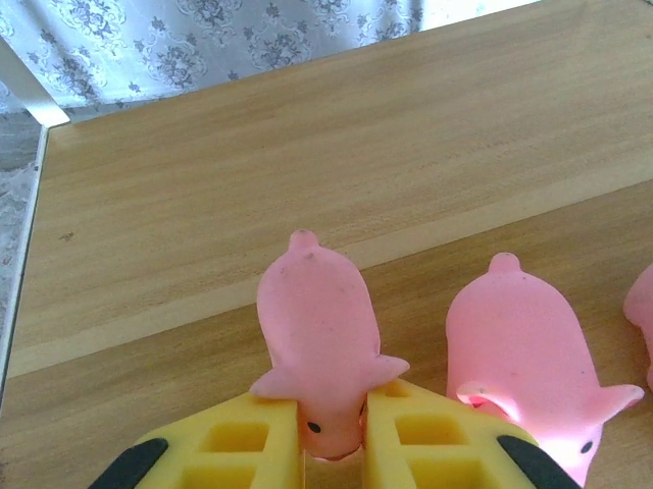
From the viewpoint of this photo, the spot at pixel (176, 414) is 10.5 centimeters away.
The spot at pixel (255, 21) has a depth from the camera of 39.8 centimeters.
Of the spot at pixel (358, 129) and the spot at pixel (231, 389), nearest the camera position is the spot at pixel (231, 389).
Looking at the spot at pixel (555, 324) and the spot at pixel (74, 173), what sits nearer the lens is the spot at pixel (555, 324).
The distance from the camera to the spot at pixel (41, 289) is 13.2 centimeters.
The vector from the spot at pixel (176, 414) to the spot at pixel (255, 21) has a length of 40.0 centimeters.
